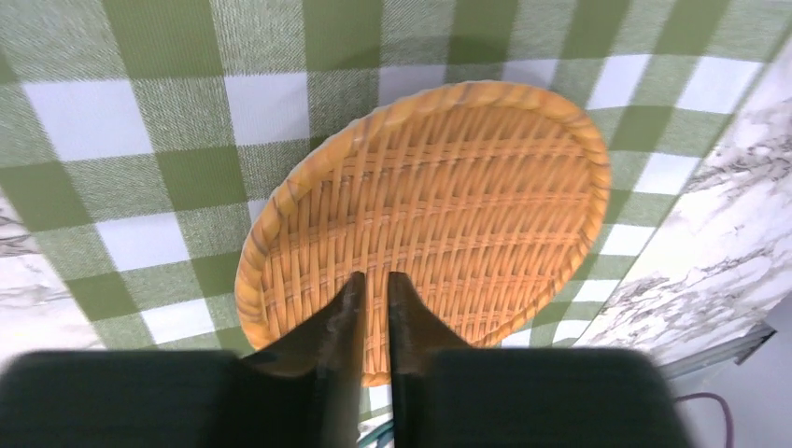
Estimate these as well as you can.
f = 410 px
Which side edge, right or left, would the green-and-white checked cloth at x=174, y=97 leave the frame through if it took the shortest horizontal path out?

left

Would a gripper starting at the left edge of the image have less or more risk of hitting the green-and-white checked cloth at x=174, y=97 than one at the right edge?

more

